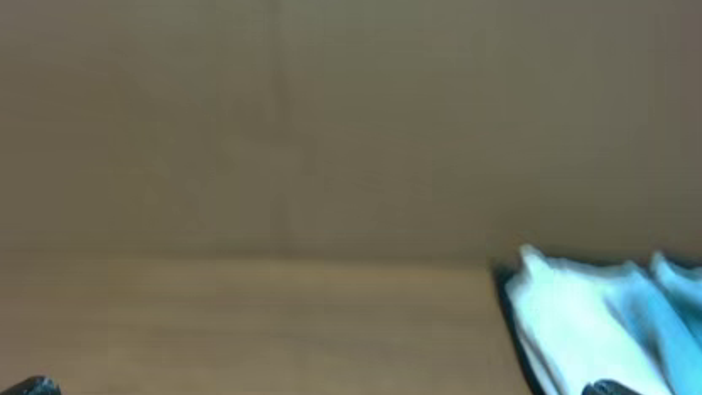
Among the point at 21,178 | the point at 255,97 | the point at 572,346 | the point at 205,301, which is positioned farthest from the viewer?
the point at 21,178

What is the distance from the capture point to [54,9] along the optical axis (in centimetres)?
56.5

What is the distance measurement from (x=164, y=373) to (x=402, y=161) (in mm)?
331

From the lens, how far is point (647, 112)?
58.8 cm

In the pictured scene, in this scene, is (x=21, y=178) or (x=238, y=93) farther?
(x=21, y=178)

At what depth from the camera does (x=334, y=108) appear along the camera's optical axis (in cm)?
59.8

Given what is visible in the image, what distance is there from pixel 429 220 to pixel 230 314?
251mm

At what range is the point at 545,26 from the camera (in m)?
0.560

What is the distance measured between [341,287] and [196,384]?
0.204 meters

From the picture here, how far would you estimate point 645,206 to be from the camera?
2.047 feet

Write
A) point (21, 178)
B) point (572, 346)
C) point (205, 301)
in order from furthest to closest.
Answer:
point (21, 178), point (205, 301), point (572, 346)

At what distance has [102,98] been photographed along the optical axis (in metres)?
0.601

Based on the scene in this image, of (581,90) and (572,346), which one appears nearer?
(572,346)

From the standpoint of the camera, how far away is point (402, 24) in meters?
0.563

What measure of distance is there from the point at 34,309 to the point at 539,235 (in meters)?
0.553

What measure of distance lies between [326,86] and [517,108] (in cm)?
20.3

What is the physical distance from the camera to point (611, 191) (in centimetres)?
62.0

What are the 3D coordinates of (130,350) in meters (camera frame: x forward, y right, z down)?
(0.474, -0.196, 0.136)

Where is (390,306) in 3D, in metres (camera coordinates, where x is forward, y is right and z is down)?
(0.559, 0.040, 0.111)

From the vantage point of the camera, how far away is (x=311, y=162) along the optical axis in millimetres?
621

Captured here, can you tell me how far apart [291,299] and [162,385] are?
0.170 m

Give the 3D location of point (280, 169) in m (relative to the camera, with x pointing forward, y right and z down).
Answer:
(0.626, -0.081, -0.032)
